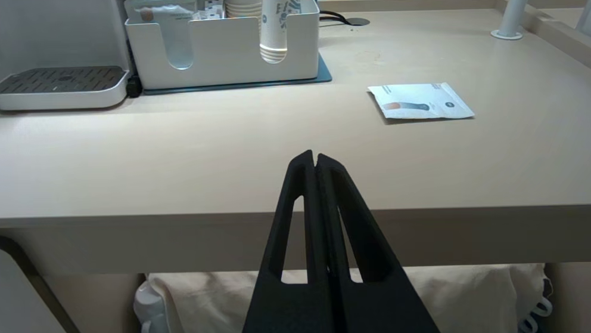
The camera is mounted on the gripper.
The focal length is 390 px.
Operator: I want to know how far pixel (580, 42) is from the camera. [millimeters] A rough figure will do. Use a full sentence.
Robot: Pixel (580, 42) sits 685 millimetres from the camera.
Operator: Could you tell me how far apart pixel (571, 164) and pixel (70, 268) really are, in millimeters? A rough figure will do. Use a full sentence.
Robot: From pixel (571, 164) to pixel (70, 268) it is 588 millimetres.
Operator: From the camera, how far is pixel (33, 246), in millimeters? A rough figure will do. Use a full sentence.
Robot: The image puts pixel (33, 246) at a depth of 414 millimetres.
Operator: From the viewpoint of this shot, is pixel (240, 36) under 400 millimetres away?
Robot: no
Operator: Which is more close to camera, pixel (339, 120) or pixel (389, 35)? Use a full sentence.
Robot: Out of pixel (339, 120) and pixel (389, 35), closest to the camera is pixel (339, 120).
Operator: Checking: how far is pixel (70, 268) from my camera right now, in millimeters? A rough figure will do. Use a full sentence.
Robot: The distance from the camera to pixel (70, 268) is 438 millimetres.
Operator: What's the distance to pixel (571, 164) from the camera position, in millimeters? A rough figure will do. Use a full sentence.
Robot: The camera sees pixel (571, 164) at a depth of 448 millimetres.
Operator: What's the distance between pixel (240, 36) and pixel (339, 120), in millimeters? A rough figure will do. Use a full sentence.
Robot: Pixel (339, 120) lies at a distance from pixel (240, 36) of about 191 millimetres.
